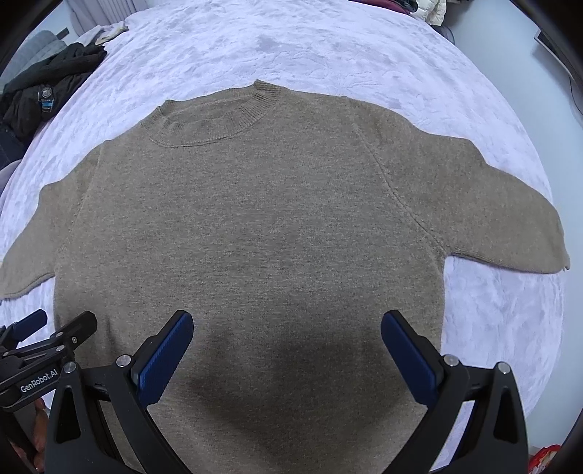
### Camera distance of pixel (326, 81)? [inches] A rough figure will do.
9in

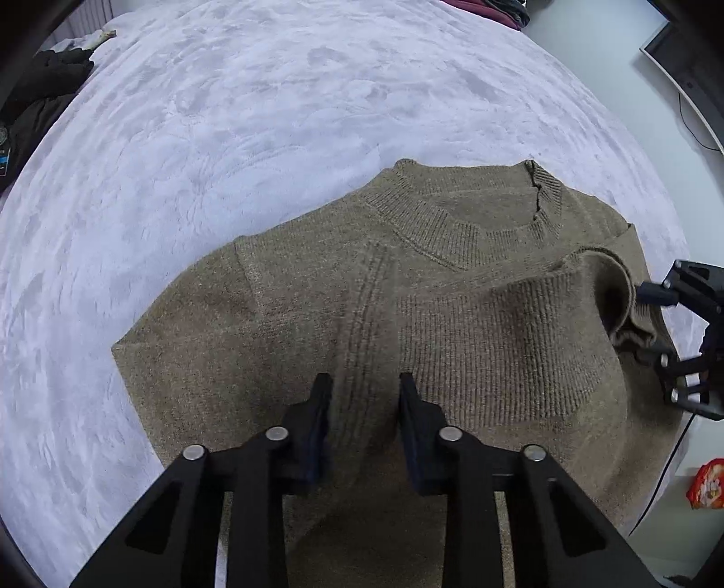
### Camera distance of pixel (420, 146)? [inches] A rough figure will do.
7in

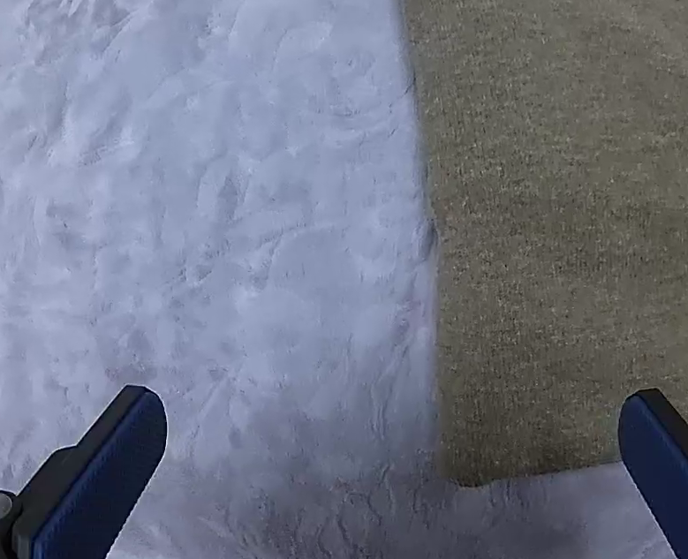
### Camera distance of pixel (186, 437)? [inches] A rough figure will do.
10in

